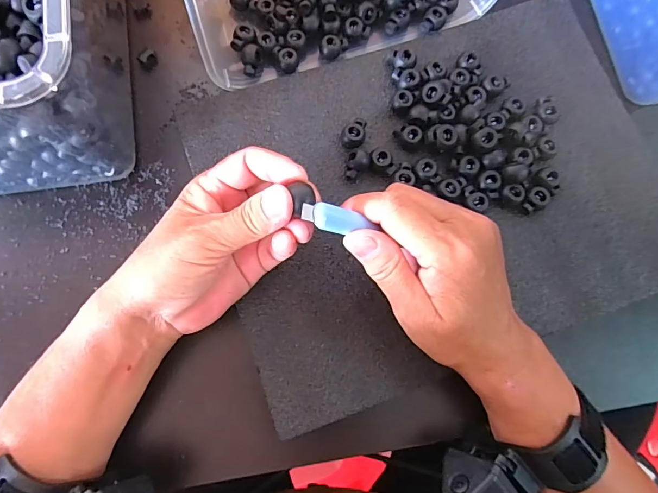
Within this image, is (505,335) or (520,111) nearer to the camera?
(505,335)

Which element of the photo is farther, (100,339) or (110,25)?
(110,25)

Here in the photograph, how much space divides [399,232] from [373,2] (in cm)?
23.1

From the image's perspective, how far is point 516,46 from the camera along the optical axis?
34.2cm

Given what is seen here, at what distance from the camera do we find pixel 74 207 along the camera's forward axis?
0.958 feet

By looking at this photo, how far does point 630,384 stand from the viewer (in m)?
0.306

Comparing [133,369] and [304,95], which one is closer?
[133,369]

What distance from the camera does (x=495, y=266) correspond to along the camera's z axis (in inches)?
8.96

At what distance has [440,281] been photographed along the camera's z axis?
211 mm

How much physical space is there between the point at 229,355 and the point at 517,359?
208 mm

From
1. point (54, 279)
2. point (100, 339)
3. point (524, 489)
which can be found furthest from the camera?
point (54, 279)

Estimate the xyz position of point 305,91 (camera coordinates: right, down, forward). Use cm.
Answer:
(-1.9, -12.1, 31.7)

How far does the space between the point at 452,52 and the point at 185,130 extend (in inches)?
8.70

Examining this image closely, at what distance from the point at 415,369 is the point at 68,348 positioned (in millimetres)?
213

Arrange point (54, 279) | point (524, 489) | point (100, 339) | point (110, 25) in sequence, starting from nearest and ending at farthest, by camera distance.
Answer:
point (100, 339)
point (524, 489)
point (54, 279)
point (110, 25)

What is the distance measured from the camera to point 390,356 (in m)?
0.280

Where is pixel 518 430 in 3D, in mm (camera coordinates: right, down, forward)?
(109, 106, 243)

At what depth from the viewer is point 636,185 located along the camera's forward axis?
1.071 ft

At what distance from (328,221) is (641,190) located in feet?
0.875

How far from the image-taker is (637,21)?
1.086ft

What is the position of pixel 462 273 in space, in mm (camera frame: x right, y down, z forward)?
(66, 14, 208)

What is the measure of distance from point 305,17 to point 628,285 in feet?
1.028

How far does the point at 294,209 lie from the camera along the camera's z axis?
204mm
